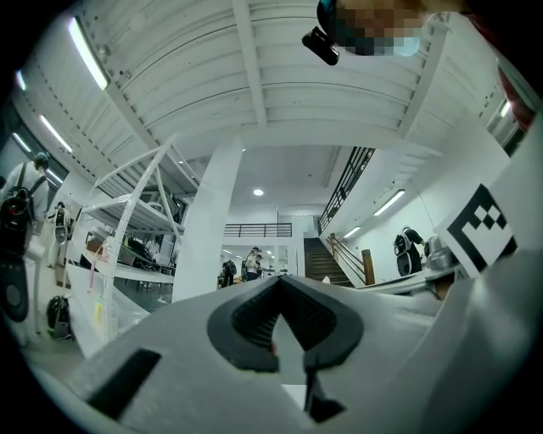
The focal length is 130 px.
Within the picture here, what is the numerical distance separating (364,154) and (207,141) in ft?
11.56

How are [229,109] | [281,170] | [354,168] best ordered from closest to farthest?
1. [229,109]
2. [354,168]
3. [281,170]

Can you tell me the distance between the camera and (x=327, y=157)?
17.144 ft

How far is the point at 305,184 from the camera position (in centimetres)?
687.3

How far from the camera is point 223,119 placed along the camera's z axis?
4.910ft

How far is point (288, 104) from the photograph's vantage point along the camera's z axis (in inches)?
51.93

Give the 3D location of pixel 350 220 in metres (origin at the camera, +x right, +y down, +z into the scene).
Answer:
(2.692, 0.241, 4.100)

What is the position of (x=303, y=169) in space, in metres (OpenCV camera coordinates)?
(1.429, -2.149, 5.975)

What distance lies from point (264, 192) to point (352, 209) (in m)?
5.08

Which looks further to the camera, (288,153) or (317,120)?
(288,153)

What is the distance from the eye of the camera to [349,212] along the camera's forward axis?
11.494 feet

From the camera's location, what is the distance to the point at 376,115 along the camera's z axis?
1235 millimetres

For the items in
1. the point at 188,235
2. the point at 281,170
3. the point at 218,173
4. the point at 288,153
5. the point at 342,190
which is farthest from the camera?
the point at 281,170

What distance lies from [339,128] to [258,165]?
4.74 m

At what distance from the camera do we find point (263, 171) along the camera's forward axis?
6089 mm

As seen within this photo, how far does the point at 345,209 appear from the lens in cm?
364.1

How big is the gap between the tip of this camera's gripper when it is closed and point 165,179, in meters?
1.50

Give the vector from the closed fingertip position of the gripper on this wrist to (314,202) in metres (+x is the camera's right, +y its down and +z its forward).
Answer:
(2.305, -0.732, 7.025)

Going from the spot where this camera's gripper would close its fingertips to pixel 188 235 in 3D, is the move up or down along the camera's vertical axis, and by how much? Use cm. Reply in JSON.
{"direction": "down", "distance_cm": 11.1}

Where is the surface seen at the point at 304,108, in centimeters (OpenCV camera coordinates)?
(38.7, -136.0, 134.4)

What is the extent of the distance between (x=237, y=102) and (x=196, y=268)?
1881 mm

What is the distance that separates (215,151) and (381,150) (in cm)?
266.5

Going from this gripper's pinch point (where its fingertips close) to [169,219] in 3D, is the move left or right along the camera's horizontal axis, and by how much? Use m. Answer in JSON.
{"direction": "left", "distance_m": 0.785}

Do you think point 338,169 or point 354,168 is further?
point 338,169

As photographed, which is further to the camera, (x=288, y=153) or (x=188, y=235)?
(x=288, y=153)

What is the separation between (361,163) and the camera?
2.72 m

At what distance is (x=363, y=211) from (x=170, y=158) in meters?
4.51
